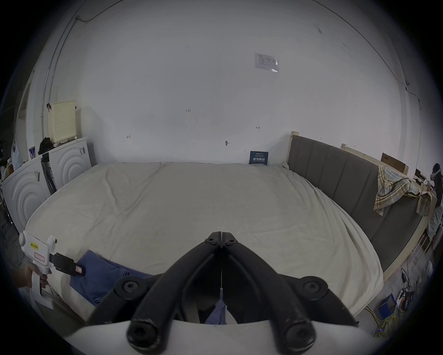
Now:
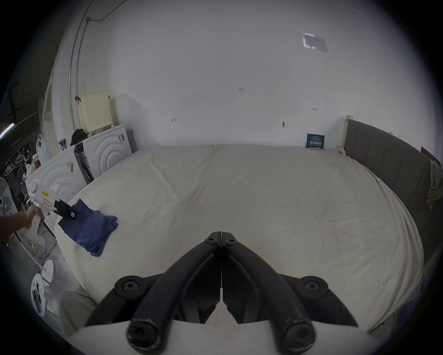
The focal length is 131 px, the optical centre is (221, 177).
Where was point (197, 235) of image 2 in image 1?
[126, 240]
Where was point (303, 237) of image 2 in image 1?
hidden
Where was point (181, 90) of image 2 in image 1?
[136, 109]
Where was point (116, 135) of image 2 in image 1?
[78, 148]
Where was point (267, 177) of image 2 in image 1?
[195, 193]
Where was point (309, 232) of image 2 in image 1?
hidden
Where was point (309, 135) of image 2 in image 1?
[252, 152]
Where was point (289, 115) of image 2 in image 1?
[232, 134]
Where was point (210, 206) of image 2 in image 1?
[140, 217]
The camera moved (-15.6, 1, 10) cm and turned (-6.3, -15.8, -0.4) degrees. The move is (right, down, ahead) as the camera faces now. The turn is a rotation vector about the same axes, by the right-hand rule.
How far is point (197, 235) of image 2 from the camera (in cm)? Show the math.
Match in image 1: (126, 240)
Lens distortion: too large to triangulate
Depth ~ 34.2 cm
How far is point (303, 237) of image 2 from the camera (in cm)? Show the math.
Match in image 1: hidden, so can't triangulate
Depth ~ 29.4 cm
